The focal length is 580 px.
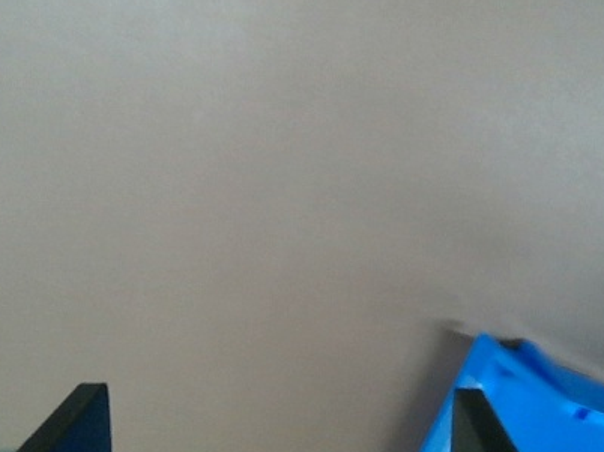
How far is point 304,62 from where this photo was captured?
0.621m

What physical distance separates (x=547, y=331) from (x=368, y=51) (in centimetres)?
38.6

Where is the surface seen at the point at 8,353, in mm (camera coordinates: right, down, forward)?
(-349, 151, 704)

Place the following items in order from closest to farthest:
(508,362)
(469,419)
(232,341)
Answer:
(469,419)
(508,362)
(232,341)

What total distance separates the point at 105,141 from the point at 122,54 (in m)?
0.097

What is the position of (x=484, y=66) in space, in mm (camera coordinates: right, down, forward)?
(198, -173, 618)

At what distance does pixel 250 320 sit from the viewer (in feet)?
2.261

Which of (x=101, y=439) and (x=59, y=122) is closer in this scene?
(x=101, y=439)

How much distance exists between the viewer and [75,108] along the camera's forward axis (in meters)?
0.638

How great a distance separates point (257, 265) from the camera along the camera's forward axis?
0.674 metres

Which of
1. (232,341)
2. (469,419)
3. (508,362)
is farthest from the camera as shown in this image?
(232,341)

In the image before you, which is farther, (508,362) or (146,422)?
(146,422)

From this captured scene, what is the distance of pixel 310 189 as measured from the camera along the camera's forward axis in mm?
653

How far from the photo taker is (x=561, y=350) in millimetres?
688

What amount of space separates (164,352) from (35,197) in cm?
23.1

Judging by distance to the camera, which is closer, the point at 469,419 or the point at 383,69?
the point at 469,419

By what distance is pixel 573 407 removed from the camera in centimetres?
55.2

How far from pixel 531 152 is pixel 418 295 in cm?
20.5

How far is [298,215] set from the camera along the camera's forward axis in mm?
660

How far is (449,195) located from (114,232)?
15.02 inches

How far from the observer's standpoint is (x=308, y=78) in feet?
2.051

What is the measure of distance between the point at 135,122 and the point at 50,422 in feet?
1.794

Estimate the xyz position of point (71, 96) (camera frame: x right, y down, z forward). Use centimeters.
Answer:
(-25.1, -14.1, 63.5)
